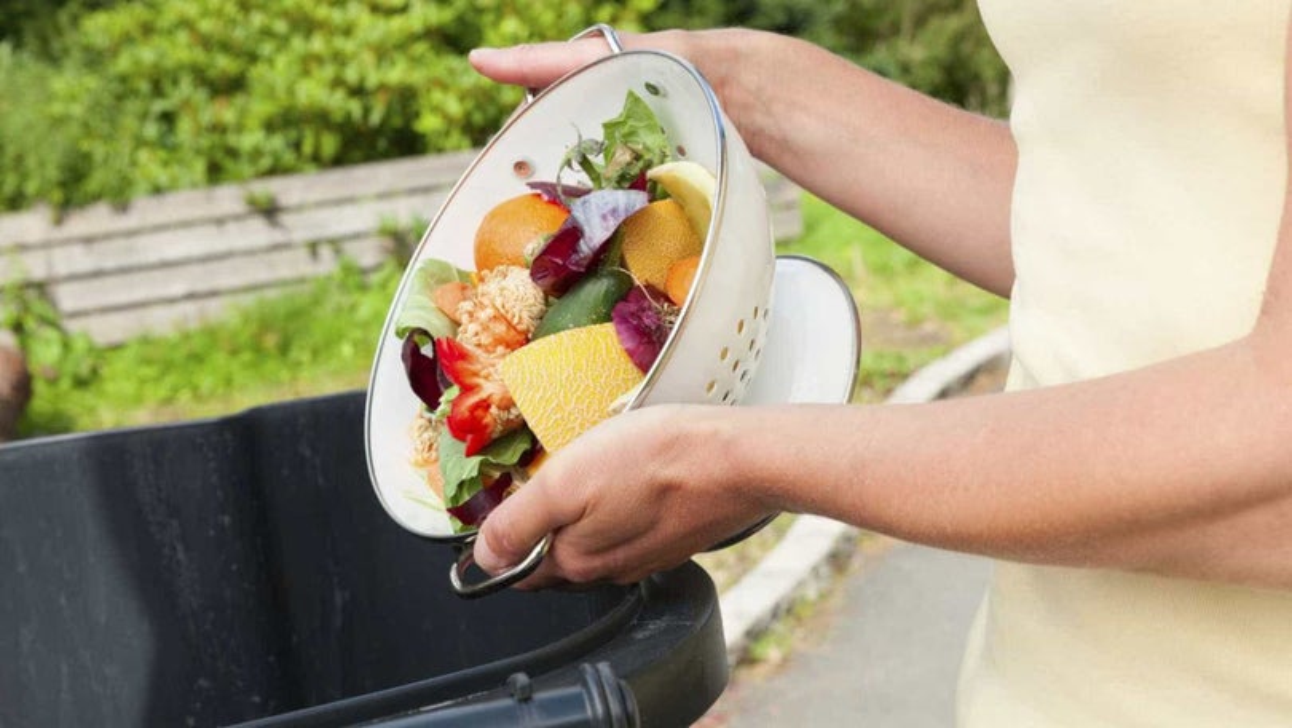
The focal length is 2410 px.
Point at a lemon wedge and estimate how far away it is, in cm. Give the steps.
Pixel: (688, 190)
Edge pixels: (665, 162), (710, 219)
Size in pixels = √((710 − 665)² + (219 − 162)²) = 73 px
True size ≈ 3.5 cm
Distance = focal length × true size ÷ size in pixels = 2410 × 3.5 ÷ 73 = 115.5 cm
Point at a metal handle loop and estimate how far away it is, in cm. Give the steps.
Pixel: (493, 580)
Edge pixels: (449, 581), (546, 554)
Size in pixels = √((546 − 449)² + (581 − 554)²) = 101 px
True size ≈ 4.5 cm
Distance = focal length × true size ÷ size in pixels = 2410 × 4.5 ÷ 101 = 107.4 cm
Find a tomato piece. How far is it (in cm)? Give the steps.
Pixel: (472, 395)
Edge pixels: (456, 340), (484, 446)
Size in pixels = √((484 − 456)² + (446 − 340)²) = 110 px
True size ≈ 5.1 cm
Distance = focal length × true size ÷ size in pixels = 2410 × 5.1 ÷ 110 = 111.7 cm
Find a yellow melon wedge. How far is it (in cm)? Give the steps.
Pixel: (568, 382)
Edge pixels: (520, 409), (624, 352)
Size in pixels = √((624 − 520)² + (409 − 352)²) = 119 px
True size ≈ 5.5 cm
Distance = focal length × true size ÷ size in pixels = 2410 × 5.5 ÷ 119 = 111.4 cm
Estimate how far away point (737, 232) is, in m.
1.09
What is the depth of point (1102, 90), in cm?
101.1
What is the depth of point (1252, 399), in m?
0.89
